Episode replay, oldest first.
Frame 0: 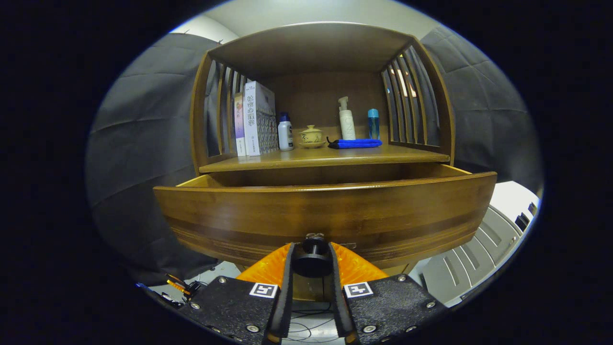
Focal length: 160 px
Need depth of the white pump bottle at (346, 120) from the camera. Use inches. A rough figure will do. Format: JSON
{"answer_in": 18}

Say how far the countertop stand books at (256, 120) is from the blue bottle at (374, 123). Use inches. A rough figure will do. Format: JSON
{"answer_in": 14}

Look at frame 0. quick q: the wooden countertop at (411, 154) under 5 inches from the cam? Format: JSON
{"answer": false}

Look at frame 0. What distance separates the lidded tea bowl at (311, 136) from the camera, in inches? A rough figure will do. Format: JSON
{"answer_in": 18}

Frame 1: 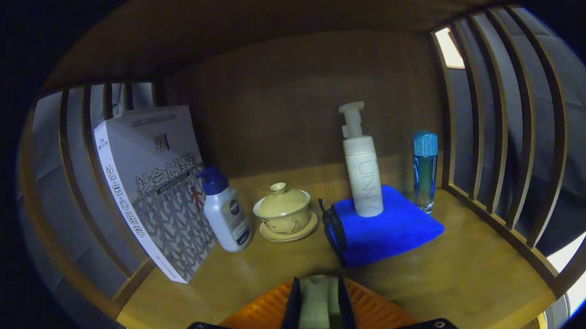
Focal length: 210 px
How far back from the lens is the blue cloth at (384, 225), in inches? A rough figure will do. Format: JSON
{"answer_in": 9}

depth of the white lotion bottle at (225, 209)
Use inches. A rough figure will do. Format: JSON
{"answer_in": 10}

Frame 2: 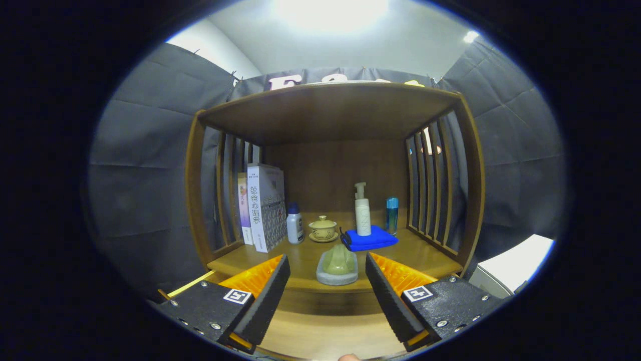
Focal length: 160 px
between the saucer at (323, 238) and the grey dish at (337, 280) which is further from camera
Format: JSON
{"answer": "saucer"}

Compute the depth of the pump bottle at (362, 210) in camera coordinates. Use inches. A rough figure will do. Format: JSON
{"answer_in": 18}

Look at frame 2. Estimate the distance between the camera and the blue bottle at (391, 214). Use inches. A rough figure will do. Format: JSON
{"answer_in": 17}

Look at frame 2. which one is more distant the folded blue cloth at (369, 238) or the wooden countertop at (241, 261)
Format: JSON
{"answer": "folded blue cloth"}

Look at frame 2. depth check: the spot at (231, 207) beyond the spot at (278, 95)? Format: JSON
{"answer": true}

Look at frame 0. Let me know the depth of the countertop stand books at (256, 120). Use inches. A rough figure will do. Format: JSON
{"answer_in": 14}

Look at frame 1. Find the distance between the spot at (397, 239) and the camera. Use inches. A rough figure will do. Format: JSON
{"answer_in": 8}

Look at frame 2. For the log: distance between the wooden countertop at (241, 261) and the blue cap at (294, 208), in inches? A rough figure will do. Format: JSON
{"answer_in": 8}

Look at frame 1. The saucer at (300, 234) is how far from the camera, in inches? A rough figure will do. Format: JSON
{"answer_in": 10}

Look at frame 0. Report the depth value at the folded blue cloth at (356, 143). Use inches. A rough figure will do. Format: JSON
{"answer_in": 16}

